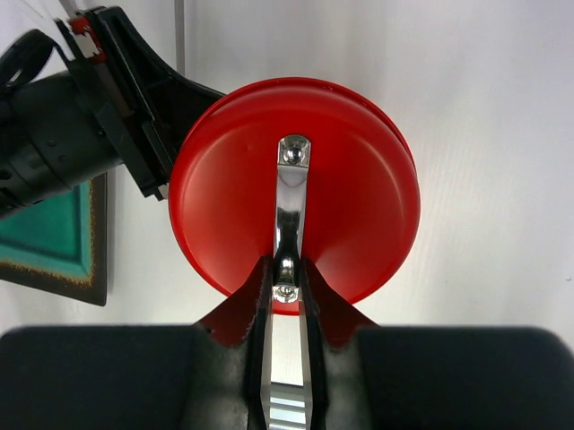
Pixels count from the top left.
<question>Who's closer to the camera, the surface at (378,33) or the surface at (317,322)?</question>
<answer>surface at (317,322)</answer>
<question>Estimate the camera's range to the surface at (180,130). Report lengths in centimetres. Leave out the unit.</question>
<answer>20.9</answer>
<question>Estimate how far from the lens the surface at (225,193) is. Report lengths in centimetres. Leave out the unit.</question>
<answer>14.0</answer>
